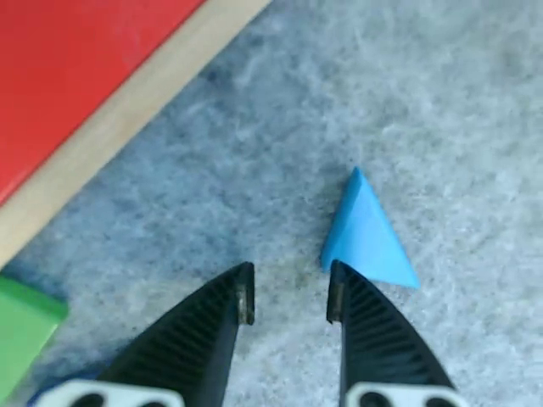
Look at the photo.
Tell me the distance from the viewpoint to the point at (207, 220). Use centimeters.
It's about 9.4 cm away.

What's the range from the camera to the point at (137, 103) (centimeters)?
7.5 cm.

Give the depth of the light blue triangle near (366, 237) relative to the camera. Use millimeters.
Approximately 98 mm.

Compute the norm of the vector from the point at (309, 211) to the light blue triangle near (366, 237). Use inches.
Approximately 0.6 in.

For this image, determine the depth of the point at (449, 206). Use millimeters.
Somewhere near 102 mm.

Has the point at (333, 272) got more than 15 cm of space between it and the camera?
No.

